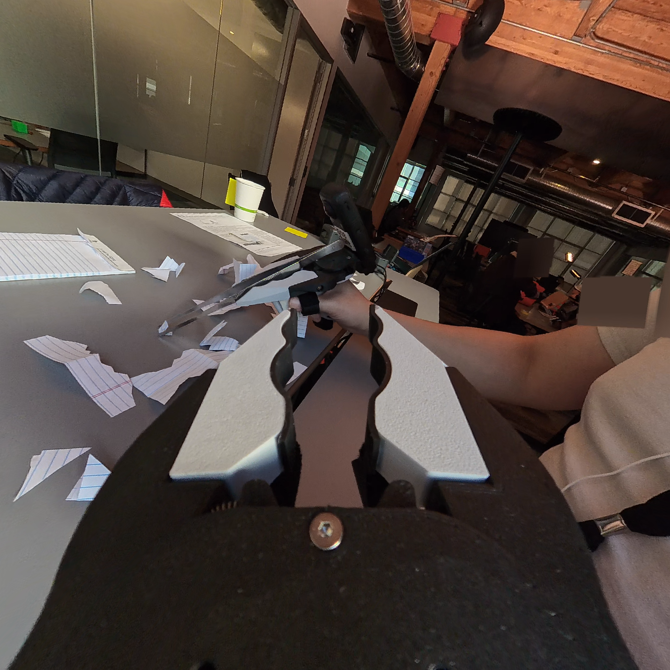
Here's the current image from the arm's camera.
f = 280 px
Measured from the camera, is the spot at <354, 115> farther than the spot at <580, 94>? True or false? true
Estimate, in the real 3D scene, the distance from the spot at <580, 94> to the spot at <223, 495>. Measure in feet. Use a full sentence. Measured in 3D, the distance from the spot at <580, 94> to the spot at <223, 495> is 15.6 ft.
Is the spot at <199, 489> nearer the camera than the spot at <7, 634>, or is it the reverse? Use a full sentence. Depth-wise, of the spot at <199, 489> and the spot at <7, 634>, the nearer is the spot at <199, 489>.
